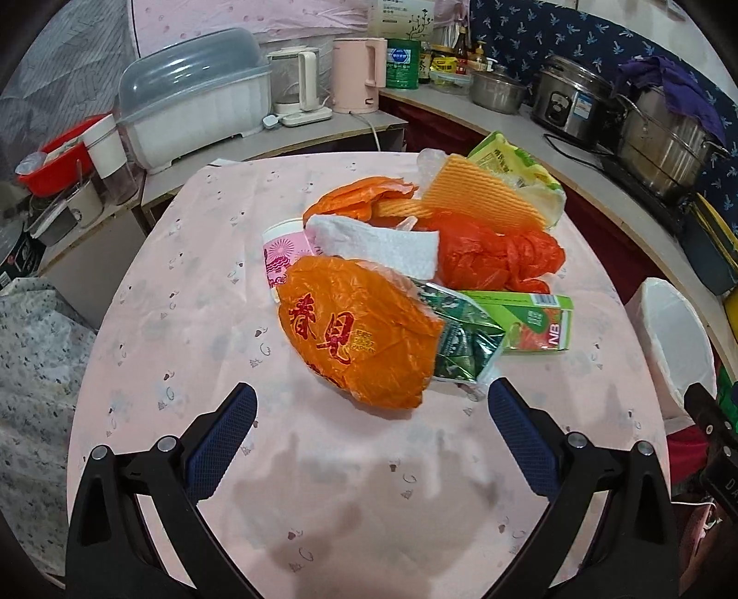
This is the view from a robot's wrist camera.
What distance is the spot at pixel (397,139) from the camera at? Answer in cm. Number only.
70.5

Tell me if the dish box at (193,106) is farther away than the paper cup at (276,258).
Yes

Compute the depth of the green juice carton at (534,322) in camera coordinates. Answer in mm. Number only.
222

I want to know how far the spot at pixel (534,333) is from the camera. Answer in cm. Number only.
22.2

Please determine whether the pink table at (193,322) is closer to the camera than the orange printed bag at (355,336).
No

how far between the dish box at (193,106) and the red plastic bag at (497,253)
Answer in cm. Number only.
67.2

